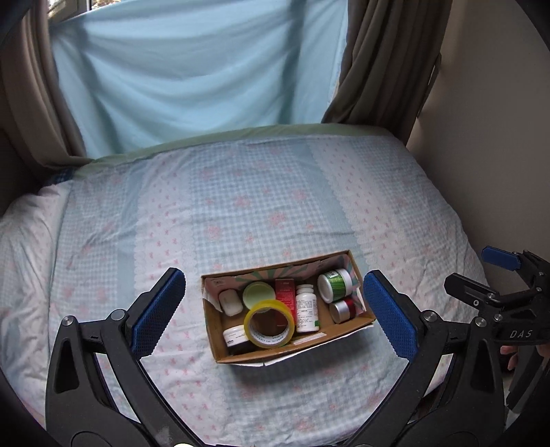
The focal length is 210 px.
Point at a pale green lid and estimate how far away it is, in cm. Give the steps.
Location: (258, 292)
Endpoints: (242, 299), (272, 287)
Size in the image = √((272 - 242)² + (299 - 287)²) = 32 px
Real size ≈ 6.6 cm
Distance from the camera = focal length × real size / size in the image = 210 × 6.6 / 32 = 43.3 cm
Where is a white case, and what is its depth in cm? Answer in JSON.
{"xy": [230, 303], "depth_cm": 41.7}
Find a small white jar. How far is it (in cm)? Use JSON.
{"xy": [234, 336], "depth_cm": 34.5}
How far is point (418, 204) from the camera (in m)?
0.634
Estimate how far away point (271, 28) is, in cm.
61.6
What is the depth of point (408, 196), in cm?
65.2
